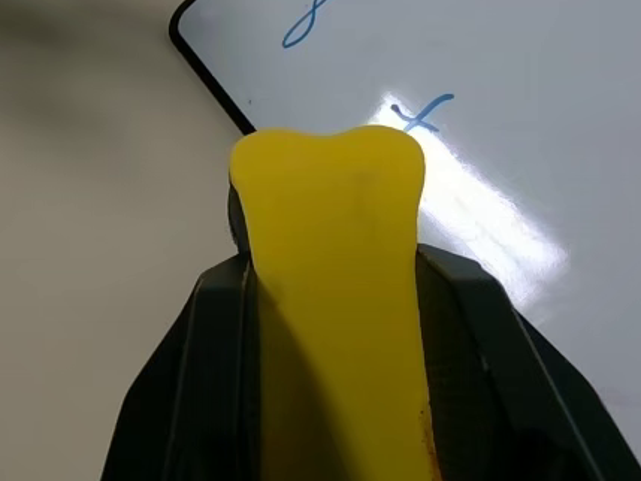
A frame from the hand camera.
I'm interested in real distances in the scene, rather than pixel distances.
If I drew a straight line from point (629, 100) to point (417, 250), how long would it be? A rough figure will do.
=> 12 cm
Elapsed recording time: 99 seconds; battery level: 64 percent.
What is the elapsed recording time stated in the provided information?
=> The elapsed recording time is 99 seconds.
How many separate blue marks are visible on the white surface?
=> There are two blue marks visible on the white surface.
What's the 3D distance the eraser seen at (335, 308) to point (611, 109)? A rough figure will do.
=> 13 cm
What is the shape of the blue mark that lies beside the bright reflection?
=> A slanted X shape
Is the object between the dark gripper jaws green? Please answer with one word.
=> No
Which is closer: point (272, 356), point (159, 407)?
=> point (159, 407)
